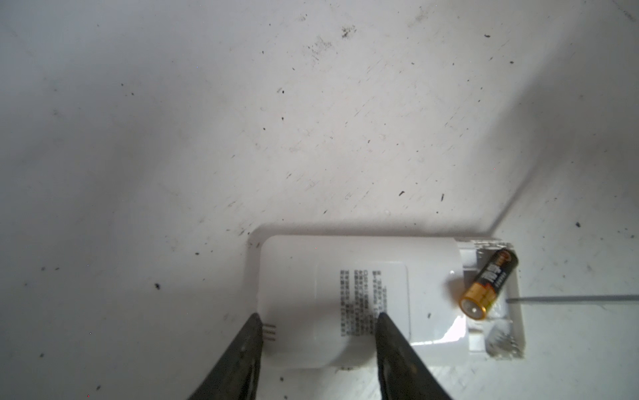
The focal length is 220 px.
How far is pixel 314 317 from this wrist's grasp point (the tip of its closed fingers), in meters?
0.004

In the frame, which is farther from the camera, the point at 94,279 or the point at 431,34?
the point at 431,34

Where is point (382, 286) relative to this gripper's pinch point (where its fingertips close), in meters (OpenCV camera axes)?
(0.030, -0.012, 0.008)

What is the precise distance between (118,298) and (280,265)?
3.20 inches

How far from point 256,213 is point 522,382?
0.513 feet

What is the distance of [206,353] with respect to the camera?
107mm

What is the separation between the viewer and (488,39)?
5.81 inches

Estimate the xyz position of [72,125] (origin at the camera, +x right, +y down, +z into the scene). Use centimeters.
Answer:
(-13.3, -3.5, 12.2)

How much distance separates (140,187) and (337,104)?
115 mm

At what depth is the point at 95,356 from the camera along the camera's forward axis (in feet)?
0.341

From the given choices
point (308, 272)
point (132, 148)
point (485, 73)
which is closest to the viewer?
point (308, 272)

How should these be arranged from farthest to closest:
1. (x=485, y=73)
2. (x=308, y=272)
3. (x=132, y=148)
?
(x=485, y=73) > (x=132, y=148) > (x=308, y=272)

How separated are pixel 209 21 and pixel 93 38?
2.65 inches

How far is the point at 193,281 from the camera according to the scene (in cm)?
11.2

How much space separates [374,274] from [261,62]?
12.8cm

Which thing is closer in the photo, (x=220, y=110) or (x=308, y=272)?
(x=308, y=272)

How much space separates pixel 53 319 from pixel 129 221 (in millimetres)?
51

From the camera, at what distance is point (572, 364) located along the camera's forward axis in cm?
11.5

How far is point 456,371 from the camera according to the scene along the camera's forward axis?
0.113m

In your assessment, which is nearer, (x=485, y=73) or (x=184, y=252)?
(x=184, y=252)

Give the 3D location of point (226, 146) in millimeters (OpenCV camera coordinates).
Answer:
(-51, -25, 124)

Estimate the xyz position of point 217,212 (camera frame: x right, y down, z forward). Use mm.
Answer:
(-53, 8, 118)

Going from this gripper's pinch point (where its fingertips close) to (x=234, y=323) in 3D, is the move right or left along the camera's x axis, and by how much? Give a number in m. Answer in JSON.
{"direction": "left", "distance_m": 0.040}

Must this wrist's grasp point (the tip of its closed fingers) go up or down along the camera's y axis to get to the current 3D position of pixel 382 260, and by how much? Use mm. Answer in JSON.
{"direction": "up", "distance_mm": 23}

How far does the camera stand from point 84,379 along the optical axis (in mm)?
102

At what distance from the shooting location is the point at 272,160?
12.4cm

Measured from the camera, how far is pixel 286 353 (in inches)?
3.75
